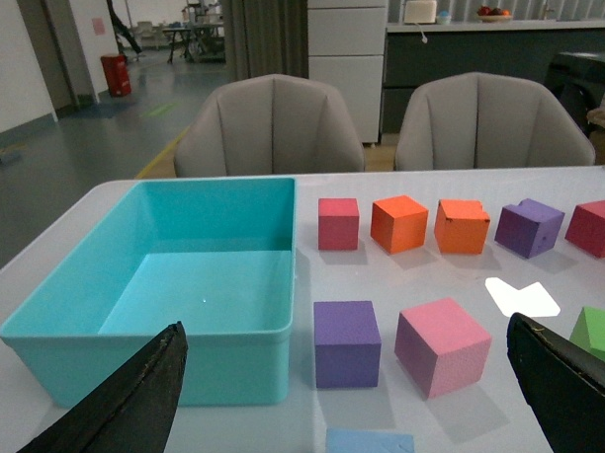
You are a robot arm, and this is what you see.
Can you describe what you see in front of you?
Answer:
Your two dark gripper fingers reach over a white table holding an empty teal bin and several red, orange, purple, pink, green and blue blocks, with two grey chairs behind it.
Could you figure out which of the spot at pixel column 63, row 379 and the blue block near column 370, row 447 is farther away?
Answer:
The spot at pixel column 63, row 379.
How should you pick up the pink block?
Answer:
Line your fingers up with two opposite faces of it and close them gently, keeping clear of the purple block beside it.
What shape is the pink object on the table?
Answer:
A cube.
